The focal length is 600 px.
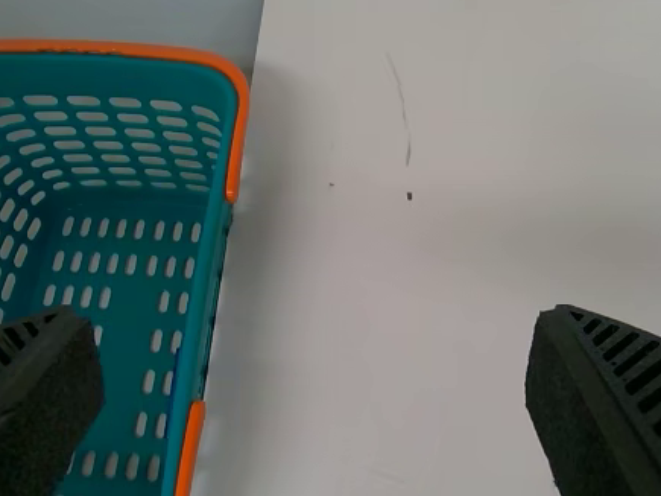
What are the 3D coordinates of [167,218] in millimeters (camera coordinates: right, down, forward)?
(-160, -29, 595)

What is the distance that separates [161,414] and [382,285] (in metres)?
0.24

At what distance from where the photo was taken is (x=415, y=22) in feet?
1.66

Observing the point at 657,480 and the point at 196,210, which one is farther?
the point at 196,210

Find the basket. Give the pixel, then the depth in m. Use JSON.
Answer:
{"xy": [113, 274], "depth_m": 0.574}

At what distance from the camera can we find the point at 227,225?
0.39 metres

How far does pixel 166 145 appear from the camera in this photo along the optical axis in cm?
52.5

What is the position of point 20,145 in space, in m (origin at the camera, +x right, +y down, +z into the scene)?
(-0.268, -0.088, 0.525)

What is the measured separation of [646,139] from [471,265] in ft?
0.59

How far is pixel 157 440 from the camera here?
0.51m

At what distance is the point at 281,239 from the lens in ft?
1.41

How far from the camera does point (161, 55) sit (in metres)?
0.44

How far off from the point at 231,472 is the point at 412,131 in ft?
0.91

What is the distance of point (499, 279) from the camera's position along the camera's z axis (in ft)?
1.35

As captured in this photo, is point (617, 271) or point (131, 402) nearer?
point (617, 271)

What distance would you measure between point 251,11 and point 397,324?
361mm

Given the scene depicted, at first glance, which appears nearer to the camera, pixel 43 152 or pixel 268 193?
pixel 268 193

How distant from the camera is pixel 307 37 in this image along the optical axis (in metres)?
0.50
